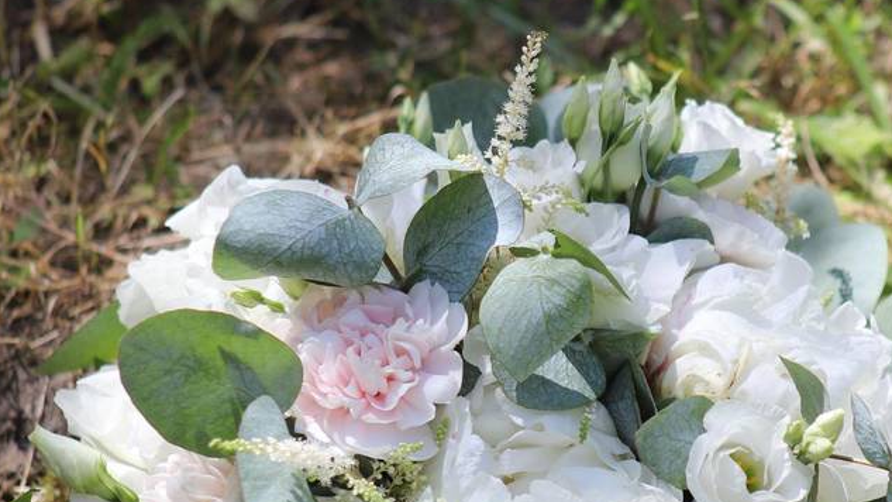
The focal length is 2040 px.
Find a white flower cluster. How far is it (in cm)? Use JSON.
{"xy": [543, 475], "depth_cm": 56.9}
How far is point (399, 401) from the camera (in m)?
0.559
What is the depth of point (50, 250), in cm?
76.5
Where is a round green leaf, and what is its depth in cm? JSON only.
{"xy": [203, 374], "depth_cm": 56.9}
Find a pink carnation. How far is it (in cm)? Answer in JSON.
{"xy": [376, 365], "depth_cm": 55.8}
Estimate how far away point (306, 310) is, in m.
0.584
